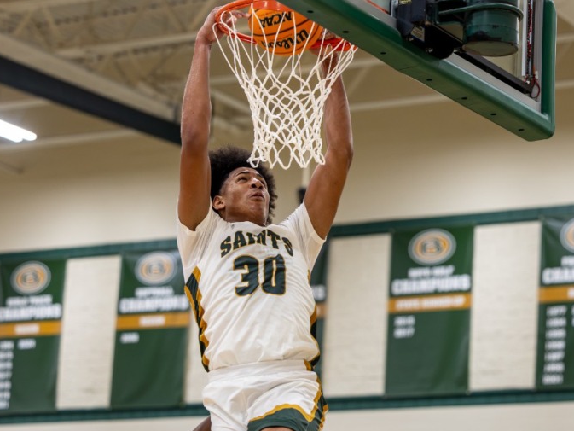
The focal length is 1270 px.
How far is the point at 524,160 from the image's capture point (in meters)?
17.4

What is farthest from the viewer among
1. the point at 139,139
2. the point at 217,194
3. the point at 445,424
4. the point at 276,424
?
the point at 139,139

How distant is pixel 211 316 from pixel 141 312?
14.3m

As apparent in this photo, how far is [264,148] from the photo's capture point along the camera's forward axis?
6453 mm

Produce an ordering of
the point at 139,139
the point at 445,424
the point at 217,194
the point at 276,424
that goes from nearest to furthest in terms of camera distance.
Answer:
the point at 276,424 < the point at 217,194 < the point at 445,424 < the point at 139,139

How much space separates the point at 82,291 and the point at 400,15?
15.2m

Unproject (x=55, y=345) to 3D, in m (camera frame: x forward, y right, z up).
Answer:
(19.96, -3.67, -2.05)

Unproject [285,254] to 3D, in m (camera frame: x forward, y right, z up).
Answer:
(5.46, -0.01, -0.17)

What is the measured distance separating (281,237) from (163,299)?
45.9ft

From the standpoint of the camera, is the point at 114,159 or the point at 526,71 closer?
the point at 526,71

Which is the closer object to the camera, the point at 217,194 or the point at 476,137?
the point at 217,194

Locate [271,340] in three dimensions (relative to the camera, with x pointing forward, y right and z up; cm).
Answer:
(515, -6, -51)

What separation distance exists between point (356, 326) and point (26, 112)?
23.4ft

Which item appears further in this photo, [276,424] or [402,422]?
[402,422]

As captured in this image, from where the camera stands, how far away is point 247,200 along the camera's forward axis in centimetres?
563

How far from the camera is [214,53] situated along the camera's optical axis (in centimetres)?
1955

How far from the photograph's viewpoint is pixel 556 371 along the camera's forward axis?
53.8ft

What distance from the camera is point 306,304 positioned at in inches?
210

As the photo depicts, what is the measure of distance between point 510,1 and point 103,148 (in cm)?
1587

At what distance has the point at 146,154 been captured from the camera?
20352 millimetres

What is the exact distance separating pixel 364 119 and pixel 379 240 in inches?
76.1

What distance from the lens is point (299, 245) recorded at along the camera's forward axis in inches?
222

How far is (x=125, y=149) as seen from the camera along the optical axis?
2060 cm
